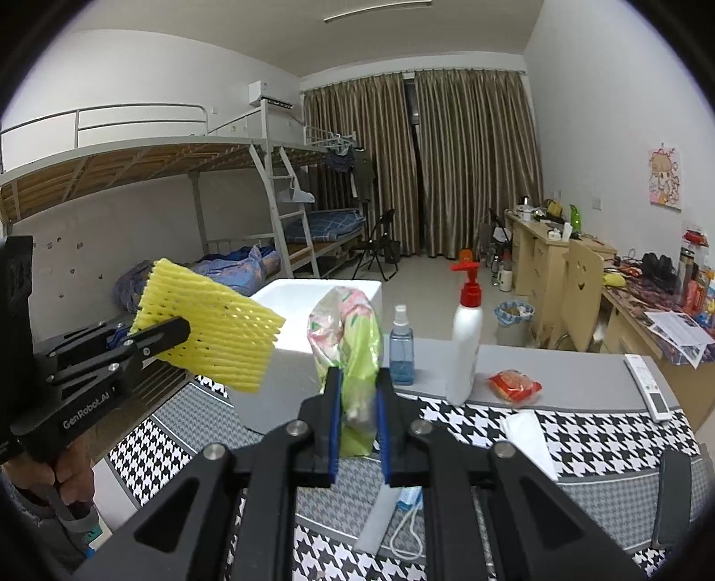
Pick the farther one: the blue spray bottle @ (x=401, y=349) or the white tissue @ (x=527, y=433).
blue spray bottle
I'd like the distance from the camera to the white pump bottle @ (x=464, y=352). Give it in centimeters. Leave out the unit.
31.8
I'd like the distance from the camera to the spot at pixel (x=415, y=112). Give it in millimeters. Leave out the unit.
3075
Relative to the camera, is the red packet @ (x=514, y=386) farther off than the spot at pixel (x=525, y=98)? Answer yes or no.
no
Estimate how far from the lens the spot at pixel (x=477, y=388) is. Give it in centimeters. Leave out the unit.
38.1
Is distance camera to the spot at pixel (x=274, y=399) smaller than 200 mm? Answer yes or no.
no
